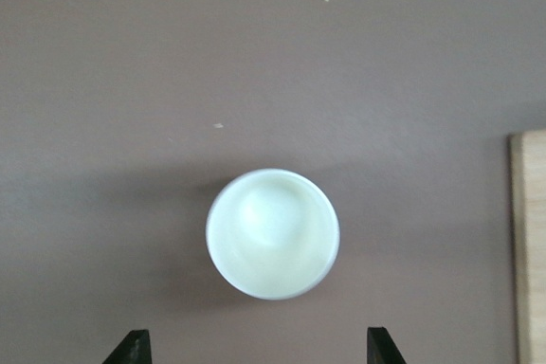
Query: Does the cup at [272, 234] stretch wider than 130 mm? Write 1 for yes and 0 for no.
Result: 0
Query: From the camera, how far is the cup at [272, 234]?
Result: 0.269 m
